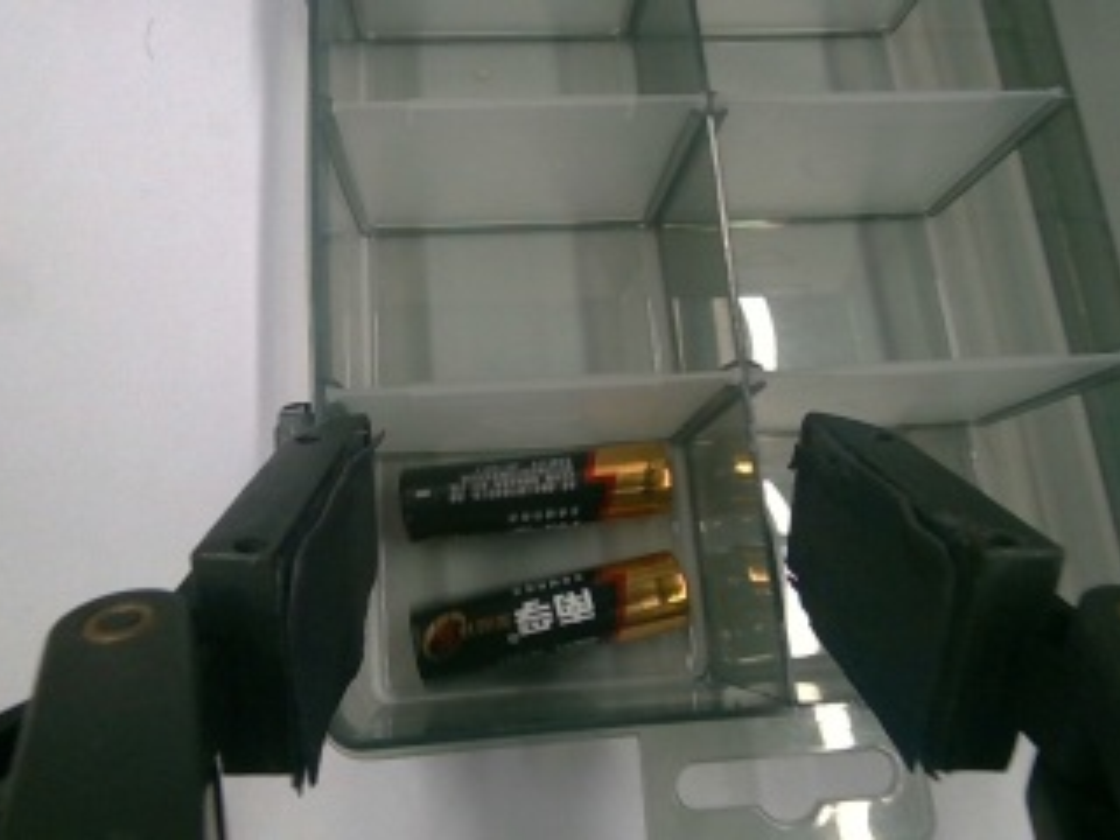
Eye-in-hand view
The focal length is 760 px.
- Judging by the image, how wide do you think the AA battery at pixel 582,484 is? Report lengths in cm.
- 1.3 cm.
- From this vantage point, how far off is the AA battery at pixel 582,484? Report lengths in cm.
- 13.8 cm.
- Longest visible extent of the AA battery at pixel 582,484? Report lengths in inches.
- 1.9 in.
